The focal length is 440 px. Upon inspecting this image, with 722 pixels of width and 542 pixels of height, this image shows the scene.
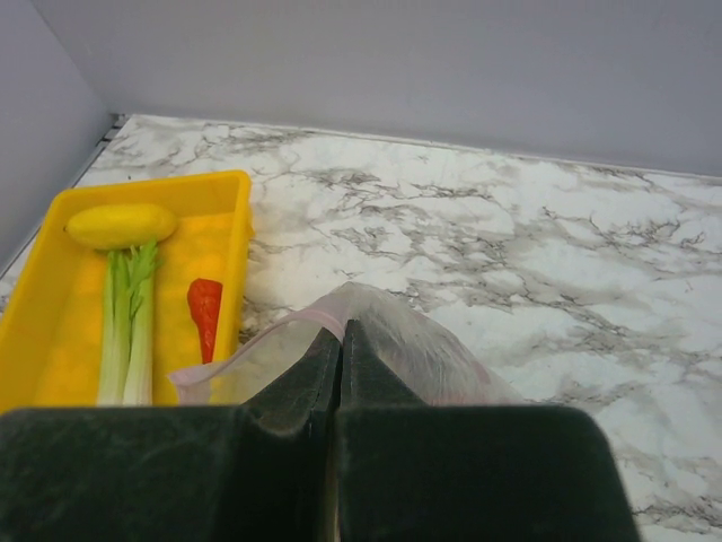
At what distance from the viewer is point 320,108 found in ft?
2.043

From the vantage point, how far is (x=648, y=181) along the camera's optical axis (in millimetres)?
536

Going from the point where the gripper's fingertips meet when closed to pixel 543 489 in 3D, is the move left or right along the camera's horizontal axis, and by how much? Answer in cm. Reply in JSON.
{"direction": "right", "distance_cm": 1.8}

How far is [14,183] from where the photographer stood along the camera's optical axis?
1.995 feet

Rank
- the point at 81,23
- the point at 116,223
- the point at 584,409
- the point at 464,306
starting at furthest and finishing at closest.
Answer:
1. the point at 81,23
2. the point at 116,223
3. the point at 464,306
4. the point at 584,409

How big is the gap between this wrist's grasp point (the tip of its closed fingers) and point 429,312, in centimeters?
33.4

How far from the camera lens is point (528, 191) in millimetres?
546

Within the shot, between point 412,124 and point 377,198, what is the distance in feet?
0.405

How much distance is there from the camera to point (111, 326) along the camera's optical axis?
478mm

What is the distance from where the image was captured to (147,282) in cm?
50.6

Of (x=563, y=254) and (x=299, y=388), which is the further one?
(x=563, y=254)

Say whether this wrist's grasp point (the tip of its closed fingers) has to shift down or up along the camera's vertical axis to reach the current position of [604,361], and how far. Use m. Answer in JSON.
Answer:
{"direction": "down", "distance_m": 0.066}

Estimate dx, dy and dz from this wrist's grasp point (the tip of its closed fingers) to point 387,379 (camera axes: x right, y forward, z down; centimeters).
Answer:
(1.1, -5.4, 0.3)

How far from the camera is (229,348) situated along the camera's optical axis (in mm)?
419

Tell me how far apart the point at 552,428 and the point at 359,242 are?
19.73 inches

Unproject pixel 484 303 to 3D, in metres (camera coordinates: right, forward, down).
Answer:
(0.128, 0.472, 0.032)

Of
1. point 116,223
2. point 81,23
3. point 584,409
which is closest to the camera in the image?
point 584,409

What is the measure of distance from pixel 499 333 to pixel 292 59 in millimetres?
424

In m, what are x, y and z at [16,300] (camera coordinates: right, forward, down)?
(-0.366, 0.461, 0.029)

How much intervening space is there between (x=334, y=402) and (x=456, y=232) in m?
0.458

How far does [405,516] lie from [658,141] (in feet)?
2.064

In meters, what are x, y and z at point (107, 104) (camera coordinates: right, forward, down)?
(-0.427, 0.730, -0.281)

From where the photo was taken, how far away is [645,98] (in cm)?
48.3

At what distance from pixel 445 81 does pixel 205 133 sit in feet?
1.197

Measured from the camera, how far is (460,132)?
23.38 inches

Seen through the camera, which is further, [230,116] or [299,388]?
[230,116]

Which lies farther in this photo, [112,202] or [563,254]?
[112,202]
